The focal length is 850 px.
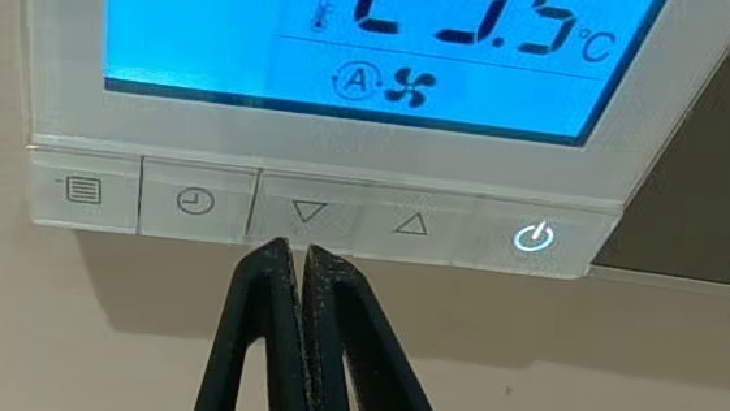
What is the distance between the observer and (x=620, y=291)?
0.17 meters

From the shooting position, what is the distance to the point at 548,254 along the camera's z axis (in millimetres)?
136

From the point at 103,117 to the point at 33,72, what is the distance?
0.036 feet

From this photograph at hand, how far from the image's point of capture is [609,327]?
0.584 feet

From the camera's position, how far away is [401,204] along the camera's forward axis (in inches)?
5.00

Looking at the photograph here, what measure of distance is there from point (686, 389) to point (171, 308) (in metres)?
0.12

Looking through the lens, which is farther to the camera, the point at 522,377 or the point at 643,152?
the point at 522,377

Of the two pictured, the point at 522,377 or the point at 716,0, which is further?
the point at 522,377

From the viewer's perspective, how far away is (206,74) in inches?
4.33

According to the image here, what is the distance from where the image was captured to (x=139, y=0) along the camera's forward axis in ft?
0.34

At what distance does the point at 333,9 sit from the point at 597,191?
0.05 meters

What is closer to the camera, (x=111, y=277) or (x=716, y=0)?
(x=716, y=0)

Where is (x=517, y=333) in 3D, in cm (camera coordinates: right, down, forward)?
(3.0, 2.6, 17.7)

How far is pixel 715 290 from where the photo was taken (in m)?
0.17

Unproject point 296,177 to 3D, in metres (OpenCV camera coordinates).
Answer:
(-0.010, -0.004, 0.122)

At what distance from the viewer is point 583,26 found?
11.2 cm

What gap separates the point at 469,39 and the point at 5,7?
0.06m
